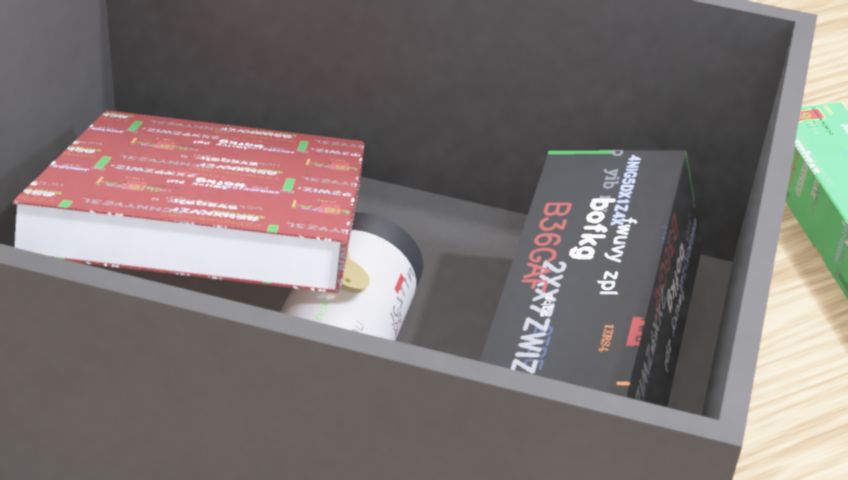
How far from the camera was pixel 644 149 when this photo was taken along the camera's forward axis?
897 mm

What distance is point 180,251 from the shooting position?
0.716 m

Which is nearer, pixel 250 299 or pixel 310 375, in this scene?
pixel 310 375

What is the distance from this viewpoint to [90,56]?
92.9 cm

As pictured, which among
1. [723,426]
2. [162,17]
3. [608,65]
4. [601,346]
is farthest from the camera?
[162,17]

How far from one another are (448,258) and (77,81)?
0.762ft

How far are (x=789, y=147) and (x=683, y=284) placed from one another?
0.120 metres

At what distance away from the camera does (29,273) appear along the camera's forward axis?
0.656 metres

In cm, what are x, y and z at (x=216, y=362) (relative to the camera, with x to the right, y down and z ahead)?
(-8.4, 5.0, 66.0)

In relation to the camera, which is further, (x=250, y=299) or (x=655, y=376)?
(x=250, y=299)

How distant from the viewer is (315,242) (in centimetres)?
71.5

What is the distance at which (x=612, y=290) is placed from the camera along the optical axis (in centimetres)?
77.8

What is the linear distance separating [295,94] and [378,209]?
82 millimetres

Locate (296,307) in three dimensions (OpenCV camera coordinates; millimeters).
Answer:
(-63, 34, 807)

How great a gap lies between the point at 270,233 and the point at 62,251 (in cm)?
9.2

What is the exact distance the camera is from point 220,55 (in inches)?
36.85

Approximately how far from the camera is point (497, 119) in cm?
91.1
